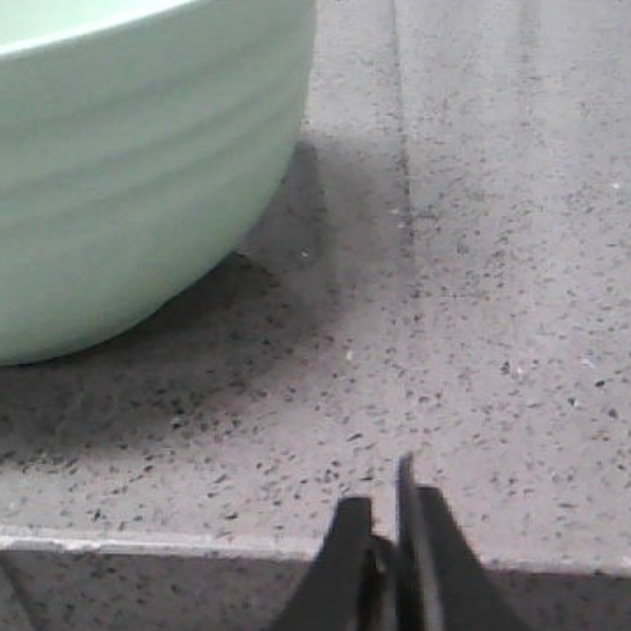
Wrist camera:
L/R offset to the bowl at (32, 152) from the tips? Answer in inches. Tell me briefly. From here, 2.7 in left.
Ignoring left-right and up-down, how far ahead of the fingers along the approach axis is the bowl at (32, 152)? Answer in inches. Tell me briefly. About 2.6 in.
